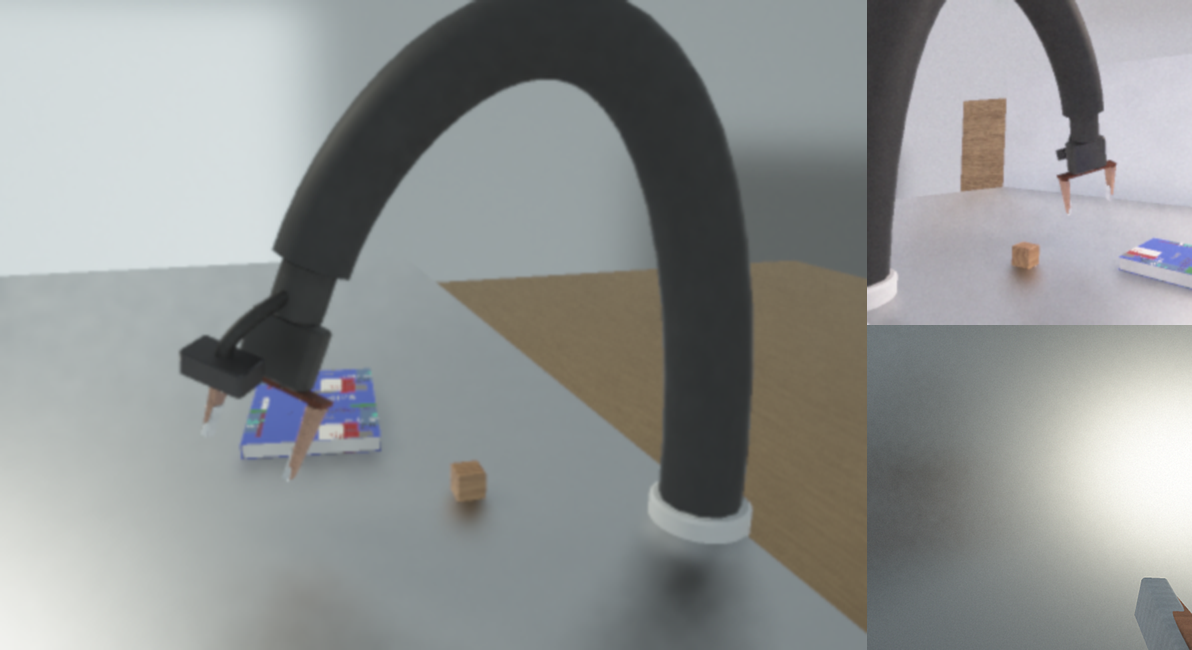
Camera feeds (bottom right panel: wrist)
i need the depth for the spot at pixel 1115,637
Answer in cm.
19
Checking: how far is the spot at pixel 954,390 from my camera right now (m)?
0.15
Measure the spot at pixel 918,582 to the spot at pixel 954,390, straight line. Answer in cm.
9
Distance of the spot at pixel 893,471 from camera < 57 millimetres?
No
